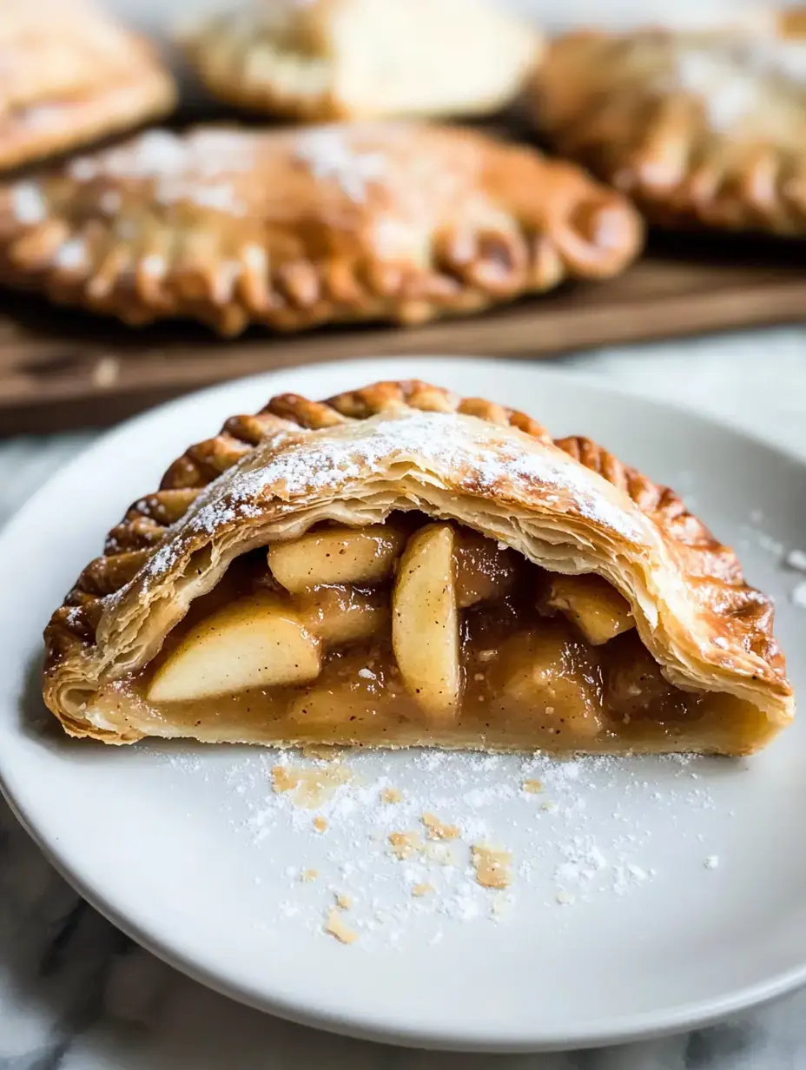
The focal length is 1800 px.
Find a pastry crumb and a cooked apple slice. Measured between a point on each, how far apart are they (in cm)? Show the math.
Pastry crumb: pixel (308, 783), depth ≈ 30.9 cm
Cooked apple slice: pixel (428, 621), depth ≈ 31.6 cm
Difference in the image plane ≈ 3.4 cm
Depth difference = 31.6 − 30.9 = 0.7 cm
Distance = √(difference in the image plane² + depth difference²) = √(3.4² + 0.7²) = 3.5 cm
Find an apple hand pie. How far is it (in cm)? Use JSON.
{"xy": [413, 595], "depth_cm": 31.5}
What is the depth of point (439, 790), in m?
0.309
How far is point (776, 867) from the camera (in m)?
0.290
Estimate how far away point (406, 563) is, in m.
0.317
